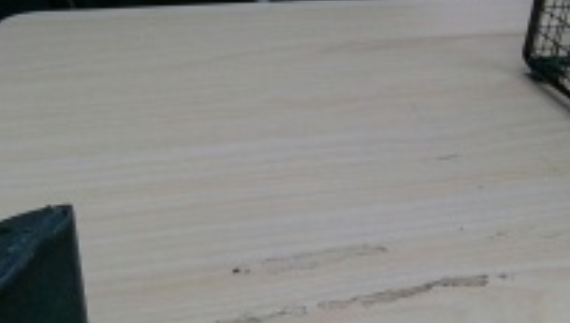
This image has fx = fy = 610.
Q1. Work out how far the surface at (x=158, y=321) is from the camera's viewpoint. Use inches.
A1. 8.0in

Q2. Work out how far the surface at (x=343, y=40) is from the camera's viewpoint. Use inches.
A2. 17.1in

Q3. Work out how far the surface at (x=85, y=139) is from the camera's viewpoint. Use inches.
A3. 12.4in

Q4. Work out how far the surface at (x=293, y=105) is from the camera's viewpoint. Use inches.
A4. 13.6in

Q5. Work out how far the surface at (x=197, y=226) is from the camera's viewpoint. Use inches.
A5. 9.8in

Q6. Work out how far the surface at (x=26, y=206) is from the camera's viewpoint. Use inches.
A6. 10.4in

